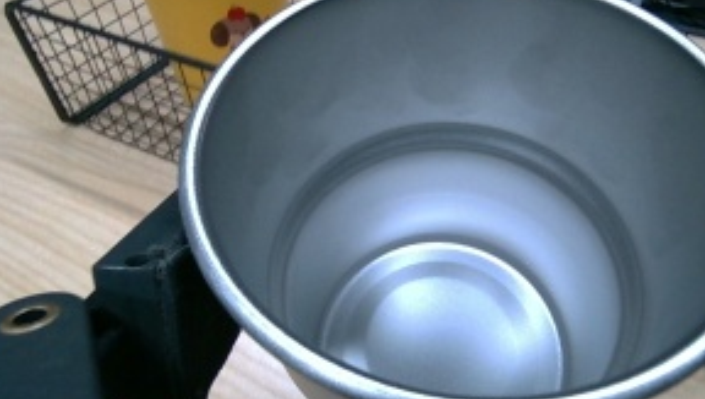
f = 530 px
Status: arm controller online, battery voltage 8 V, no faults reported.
Which object, the point at [478, 258] or the point at [566, 18], has more distance to the camera?
the point at [478, 258]
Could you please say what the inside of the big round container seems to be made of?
It seems to be made of metal, likely stainless steel.
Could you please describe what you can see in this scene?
A large, empty metal cup fills most of the view, seen from above at an angle. Behind it on a light wood-grain surface is a dark wire mesh basket, next to something yellow with a small cartoon animal on it. A dark gripper part is visible at the lower left.
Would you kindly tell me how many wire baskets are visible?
There is one wire basket visible.
How far does the steel cup at [478, 216] lie from the point of view of this shot?
12.4 centimeters
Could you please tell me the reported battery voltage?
8 V
